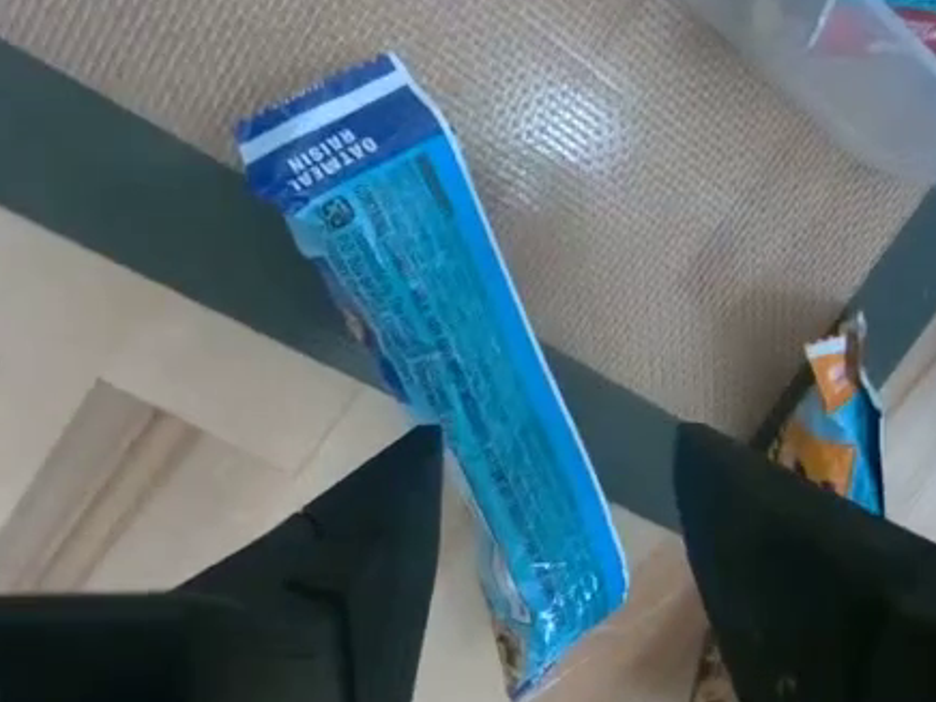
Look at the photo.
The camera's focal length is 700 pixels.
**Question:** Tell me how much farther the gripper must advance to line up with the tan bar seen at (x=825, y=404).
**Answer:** Still 0.038m.

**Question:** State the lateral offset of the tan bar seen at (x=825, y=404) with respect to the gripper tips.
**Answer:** Just about 0.060m to the right.

